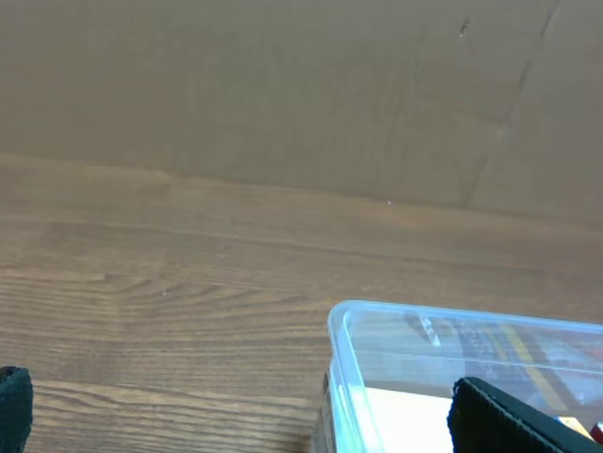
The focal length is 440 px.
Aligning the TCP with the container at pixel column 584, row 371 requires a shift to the right.
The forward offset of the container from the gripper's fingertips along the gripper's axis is 130 millimeters.
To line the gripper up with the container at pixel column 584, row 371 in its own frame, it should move 209 millimeters to the right and 115 millimeters down.
